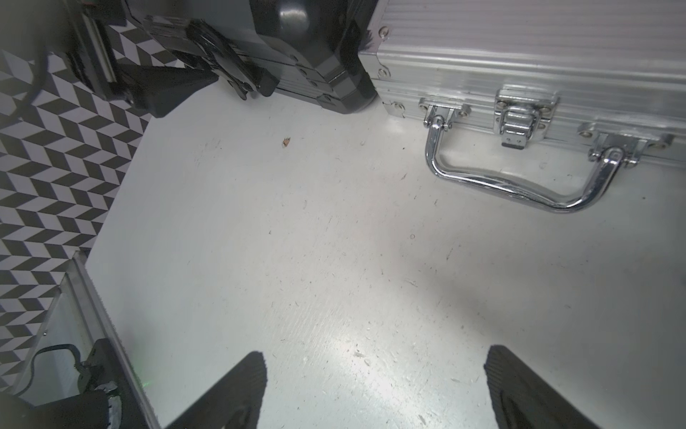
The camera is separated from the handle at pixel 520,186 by 6.0 inches.
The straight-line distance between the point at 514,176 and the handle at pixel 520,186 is 0.5 inches.
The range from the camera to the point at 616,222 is 5.3 inches.
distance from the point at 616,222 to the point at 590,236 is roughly 0.6 inches
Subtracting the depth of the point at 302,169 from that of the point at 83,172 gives 5.7 inches.
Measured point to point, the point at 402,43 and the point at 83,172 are 20.5 inches apart.
